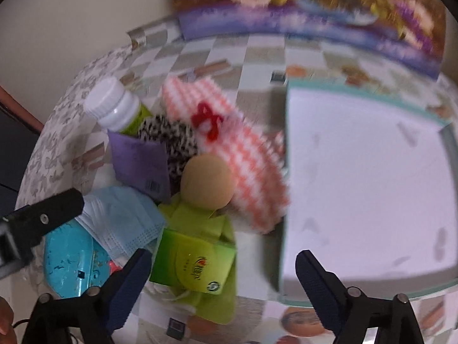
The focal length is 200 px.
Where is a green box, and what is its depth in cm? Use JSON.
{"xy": [193, 264], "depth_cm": 14.4}
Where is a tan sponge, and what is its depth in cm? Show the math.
Pixel: (209, 185)
Edges: (201, 208), (216, 155)
Size in the image = √((216 − 201)² + (208 − 155)²) = 55 px
Actual size ≈ 4.9 cm
Distance = focal length × actual size ÷ size in the image = 200 × 4.9 ÷ 55 = 17.8 cm
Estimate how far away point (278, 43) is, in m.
0.258
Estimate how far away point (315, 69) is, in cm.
22.3
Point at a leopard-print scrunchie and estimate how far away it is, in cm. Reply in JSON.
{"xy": [170, 143], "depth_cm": 18.1}
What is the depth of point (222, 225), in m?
0.170
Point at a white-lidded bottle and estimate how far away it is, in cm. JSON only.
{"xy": [113, 105], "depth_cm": 16.4}
